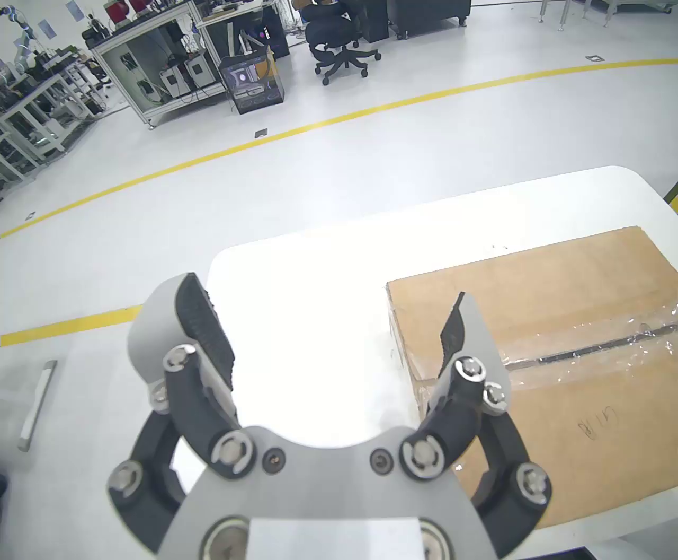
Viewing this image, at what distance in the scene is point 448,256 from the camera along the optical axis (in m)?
0.450

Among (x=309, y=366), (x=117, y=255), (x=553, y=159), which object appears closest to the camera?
(x=309, y=366)

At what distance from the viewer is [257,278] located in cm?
52.6

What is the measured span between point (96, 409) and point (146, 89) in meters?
3.074

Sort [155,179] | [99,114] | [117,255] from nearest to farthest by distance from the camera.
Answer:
[117,255], [155,179], [99,114]

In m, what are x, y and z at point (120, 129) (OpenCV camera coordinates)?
(-2.384, -1.739, 2.700)

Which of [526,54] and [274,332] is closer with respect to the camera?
[274,332]

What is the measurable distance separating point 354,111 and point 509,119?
3.361ft

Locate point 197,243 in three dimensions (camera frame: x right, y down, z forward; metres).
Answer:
(-0.799, -0.232, 1.507)

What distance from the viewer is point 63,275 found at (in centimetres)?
164.4

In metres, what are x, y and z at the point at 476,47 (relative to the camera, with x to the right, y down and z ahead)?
(1.240, -1.981, 1.973)

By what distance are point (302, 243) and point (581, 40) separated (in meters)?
3.194

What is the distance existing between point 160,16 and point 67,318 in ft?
8.446

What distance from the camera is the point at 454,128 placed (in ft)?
5.025

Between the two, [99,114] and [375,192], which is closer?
[375,192]

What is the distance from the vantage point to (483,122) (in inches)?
58.99

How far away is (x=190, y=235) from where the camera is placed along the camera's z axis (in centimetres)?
155.2

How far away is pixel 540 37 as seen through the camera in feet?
6.265

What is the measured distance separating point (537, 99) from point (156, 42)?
3464mm

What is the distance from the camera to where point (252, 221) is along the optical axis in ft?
4.916

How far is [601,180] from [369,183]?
110.7cm

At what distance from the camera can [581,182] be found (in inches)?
18.28

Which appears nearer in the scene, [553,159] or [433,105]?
[553,159]
